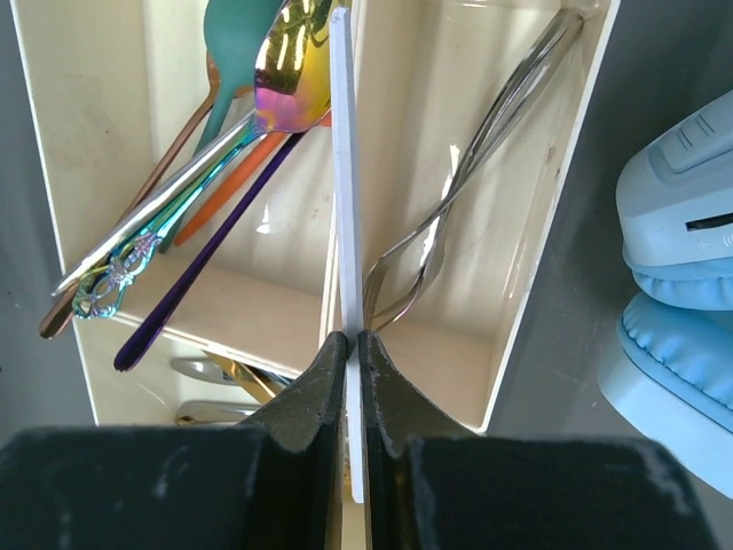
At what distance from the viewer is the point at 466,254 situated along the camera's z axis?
0.229m

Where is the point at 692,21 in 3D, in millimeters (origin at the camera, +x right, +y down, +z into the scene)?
(123, -97, 168)

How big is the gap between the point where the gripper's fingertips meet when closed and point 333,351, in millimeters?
29

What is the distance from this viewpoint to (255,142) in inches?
8.86

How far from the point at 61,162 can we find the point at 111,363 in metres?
0.127

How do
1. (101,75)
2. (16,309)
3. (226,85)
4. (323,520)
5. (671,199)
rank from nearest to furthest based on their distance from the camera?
(323,520)
(671,199)
(226,85)
(101,75)
(16,309)

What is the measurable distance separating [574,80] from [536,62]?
0.017 metres

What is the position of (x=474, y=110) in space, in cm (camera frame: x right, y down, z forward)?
(4.9, -7.6, 20.1)

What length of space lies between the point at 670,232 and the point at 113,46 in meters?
0.264

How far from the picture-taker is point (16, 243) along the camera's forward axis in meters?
0.344

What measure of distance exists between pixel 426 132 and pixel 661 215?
110 mm

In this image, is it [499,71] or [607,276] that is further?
[607,276]

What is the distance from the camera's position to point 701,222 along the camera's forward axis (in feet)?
0.420

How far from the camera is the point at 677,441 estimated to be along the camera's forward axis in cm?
15.2

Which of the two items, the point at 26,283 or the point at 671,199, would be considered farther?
the point at 26,283

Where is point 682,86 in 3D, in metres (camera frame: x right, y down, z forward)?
(0.126, -0.076, 0.176)

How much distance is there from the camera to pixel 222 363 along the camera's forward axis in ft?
1.007

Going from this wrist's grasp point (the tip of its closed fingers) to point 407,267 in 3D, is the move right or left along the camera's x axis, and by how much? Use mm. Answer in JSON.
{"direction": "right", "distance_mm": 25}

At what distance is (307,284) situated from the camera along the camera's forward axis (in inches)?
10.58

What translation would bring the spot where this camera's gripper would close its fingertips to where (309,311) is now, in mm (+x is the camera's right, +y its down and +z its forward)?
(-28, -2, 103)

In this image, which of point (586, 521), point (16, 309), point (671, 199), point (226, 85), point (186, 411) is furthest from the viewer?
point (16, 309)

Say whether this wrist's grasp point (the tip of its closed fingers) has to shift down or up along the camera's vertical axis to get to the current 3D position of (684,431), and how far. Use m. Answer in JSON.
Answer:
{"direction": "down", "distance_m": 0.031}

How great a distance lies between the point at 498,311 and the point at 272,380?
0.513 feet

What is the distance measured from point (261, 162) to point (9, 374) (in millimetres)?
379

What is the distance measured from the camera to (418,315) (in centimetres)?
25.0

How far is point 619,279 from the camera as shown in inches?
8.41
